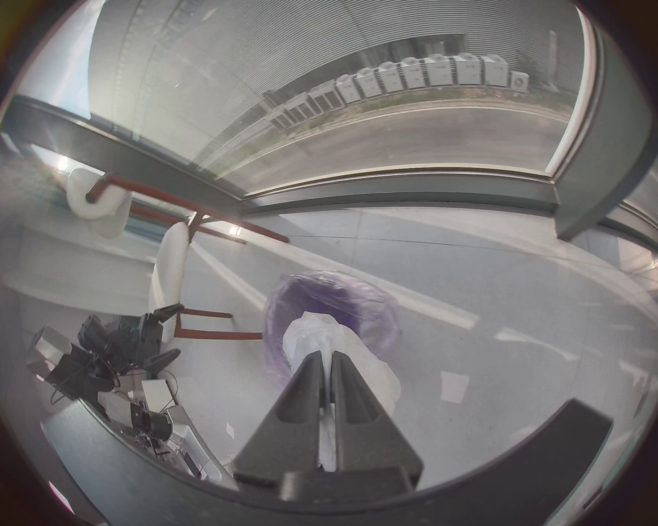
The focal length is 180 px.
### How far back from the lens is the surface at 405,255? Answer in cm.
approximately 51.0cm

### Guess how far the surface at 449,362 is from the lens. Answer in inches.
approximately 15.2in

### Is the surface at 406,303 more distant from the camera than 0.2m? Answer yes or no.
yes

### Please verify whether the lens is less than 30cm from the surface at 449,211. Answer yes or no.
no

